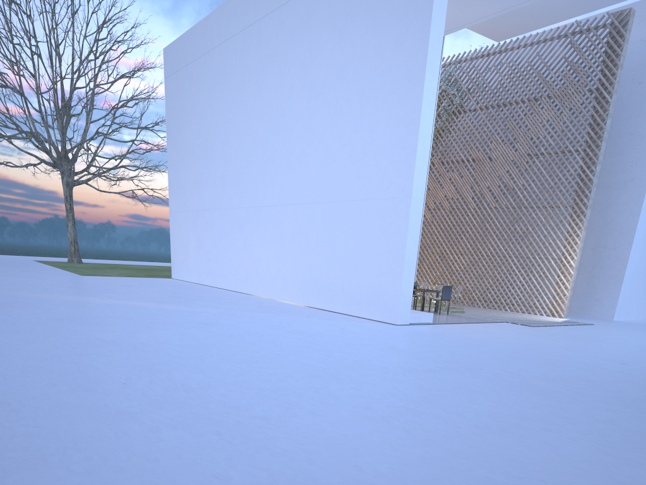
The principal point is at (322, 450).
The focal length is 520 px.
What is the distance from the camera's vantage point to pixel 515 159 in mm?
8631

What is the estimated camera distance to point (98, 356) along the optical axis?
3.50 metres

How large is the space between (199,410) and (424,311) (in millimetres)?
6387

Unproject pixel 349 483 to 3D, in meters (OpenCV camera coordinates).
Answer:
(0.09, 0.11, 1.81)

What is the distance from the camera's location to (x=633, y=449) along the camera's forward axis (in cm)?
235

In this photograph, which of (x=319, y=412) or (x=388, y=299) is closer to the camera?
(x=319, y=412)

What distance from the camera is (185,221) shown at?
35.5 ft

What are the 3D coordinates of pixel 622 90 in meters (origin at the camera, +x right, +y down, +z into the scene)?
(4.75, -5.71, 8.22)

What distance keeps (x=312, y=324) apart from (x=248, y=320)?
2.33 ft

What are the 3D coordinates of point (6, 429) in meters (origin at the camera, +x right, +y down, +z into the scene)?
(-1.27, -0.09, 2.09)

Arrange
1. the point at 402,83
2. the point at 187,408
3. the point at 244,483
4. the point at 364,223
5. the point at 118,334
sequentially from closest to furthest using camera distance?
the point at 244,483 → the point at 187,408 → the point at 118,334 → the point at 402,83 → the point at 364,223

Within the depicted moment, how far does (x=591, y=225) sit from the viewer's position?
8.93 m

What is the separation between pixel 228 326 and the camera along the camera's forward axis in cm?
525

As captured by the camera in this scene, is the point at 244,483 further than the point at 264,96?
No

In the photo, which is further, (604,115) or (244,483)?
(604,115)

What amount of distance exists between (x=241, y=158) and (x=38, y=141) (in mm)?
8513

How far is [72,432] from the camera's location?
2106 mm

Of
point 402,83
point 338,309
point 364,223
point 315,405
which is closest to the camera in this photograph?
point 315,405

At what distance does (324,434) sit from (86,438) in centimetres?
97

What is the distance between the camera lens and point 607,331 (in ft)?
23.2

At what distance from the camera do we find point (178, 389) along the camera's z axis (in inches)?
111

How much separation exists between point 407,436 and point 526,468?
1.72ft

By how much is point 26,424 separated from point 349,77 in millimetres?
6151
